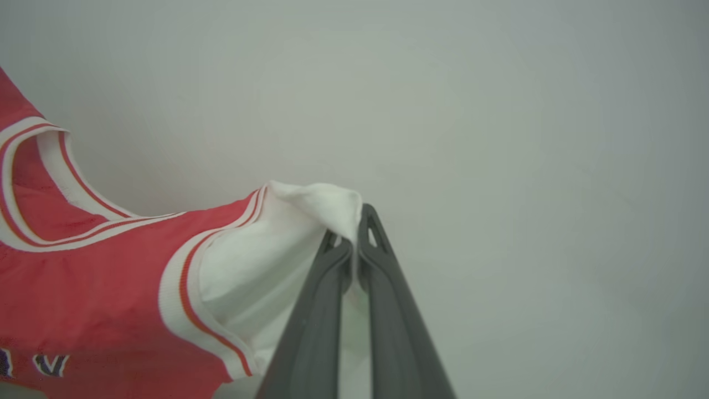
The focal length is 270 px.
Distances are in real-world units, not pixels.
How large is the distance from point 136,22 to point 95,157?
19.3 cm

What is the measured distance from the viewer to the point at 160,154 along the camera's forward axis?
365mm

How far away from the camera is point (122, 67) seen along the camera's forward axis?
1.029ft

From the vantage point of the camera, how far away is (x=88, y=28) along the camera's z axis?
0.301 m

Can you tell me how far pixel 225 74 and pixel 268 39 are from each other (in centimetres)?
7.0

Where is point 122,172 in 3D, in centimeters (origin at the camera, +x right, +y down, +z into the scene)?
(-32.8, -3.4, 37.4)

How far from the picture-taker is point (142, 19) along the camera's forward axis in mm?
295

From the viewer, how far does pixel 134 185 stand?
382mm

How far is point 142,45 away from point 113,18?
0.145ft

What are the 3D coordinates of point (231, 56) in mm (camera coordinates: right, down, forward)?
(-145, -168, 319)

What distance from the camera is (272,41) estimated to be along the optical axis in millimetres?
313

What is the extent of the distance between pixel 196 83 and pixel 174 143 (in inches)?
3.51

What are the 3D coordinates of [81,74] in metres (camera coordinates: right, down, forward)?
(-0.340, -0.153, 0.319)

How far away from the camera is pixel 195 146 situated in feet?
1.191

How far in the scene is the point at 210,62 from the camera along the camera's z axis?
0.320 meters

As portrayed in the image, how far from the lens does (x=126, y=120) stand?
0.341 metres

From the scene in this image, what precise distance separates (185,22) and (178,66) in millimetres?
49

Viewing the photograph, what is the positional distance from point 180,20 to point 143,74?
81 millimetres
